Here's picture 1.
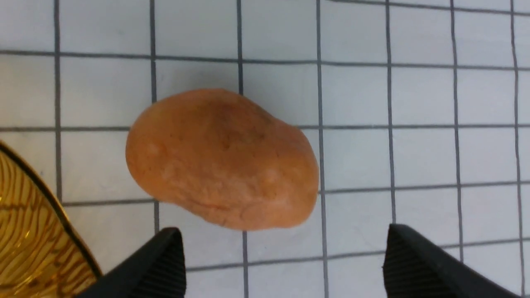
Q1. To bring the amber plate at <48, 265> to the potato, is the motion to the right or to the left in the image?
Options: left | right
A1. right

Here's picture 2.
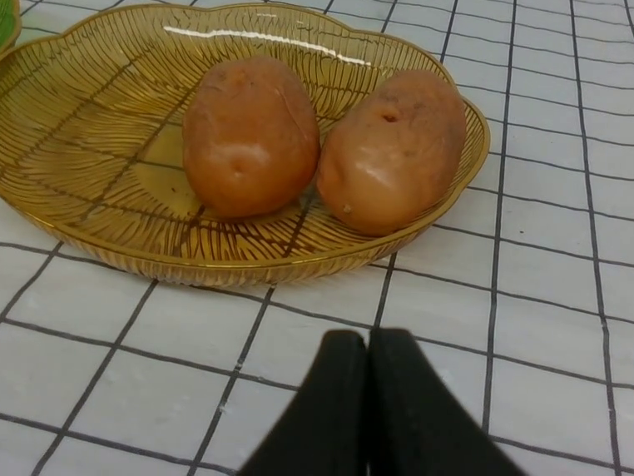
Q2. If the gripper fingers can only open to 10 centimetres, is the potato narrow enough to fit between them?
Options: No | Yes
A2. Yes

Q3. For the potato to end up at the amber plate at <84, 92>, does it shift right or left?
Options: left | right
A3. left

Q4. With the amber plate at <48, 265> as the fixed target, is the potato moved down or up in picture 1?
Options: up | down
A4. down

